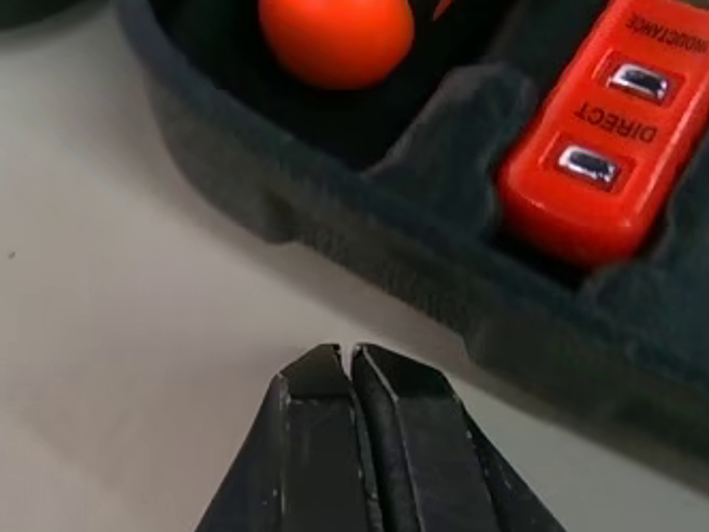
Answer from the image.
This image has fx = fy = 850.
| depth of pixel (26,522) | 9.5 cm |
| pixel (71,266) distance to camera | 10.8 cm |
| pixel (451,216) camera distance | 9.3 cm |
